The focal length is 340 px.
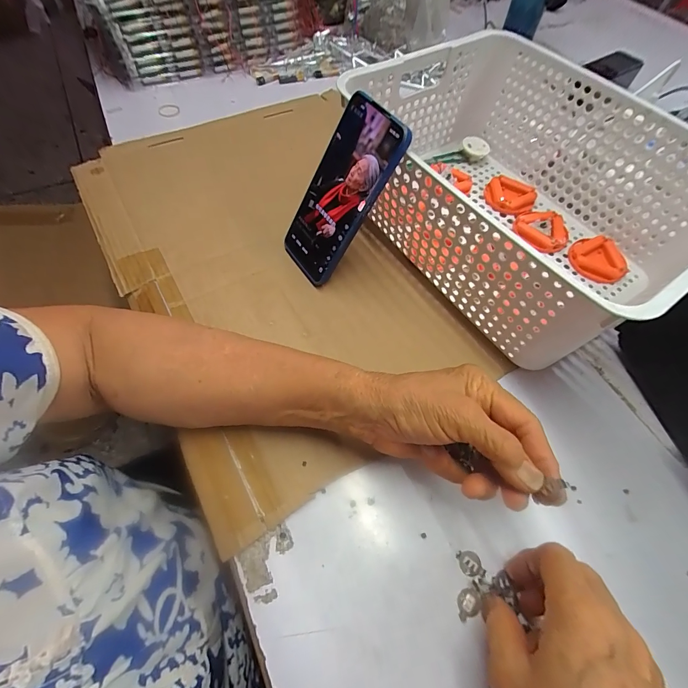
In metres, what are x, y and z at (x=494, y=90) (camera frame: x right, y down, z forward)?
(0.198, -0.334, 0.455)

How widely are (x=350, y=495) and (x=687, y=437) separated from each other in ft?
1.014

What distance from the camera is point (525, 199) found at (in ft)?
1.455

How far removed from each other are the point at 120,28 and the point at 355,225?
503 millimetres

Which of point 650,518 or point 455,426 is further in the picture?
point 650,518

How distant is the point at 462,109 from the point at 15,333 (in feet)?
1.784

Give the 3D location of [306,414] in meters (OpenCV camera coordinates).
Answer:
(-0.028, 0.052, 0.254)

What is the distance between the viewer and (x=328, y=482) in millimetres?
280

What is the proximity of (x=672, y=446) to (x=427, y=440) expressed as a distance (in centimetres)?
26.0

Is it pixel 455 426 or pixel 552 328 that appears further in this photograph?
pixel 552 328

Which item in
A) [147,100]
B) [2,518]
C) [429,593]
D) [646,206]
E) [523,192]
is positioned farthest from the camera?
[147,100]

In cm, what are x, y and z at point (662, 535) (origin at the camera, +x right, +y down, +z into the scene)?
(25.3, 15.2, 27.3)

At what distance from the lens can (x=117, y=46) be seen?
49.6 cm

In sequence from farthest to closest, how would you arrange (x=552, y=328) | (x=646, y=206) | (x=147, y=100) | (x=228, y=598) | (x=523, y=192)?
(x=147, y=100)
(x=523, y=192)
(x=646, y=206)
(x=228, y=598)
(x=552, y=328)

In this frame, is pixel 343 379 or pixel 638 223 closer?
pixel 343 379

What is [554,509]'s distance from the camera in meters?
0.283

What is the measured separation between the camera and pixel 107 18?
1.616ft

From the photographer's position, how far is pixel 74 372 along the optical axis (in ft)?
0.841

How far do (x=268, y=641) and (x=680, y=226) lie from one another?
53.2 cm

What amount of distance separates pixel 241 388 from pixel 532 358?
257 mm

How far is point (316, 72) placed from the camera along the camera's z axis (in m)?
0.597

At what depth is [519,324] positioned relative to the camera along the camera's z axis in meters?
0.300

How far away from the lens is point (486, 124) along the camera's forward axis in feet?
1.595
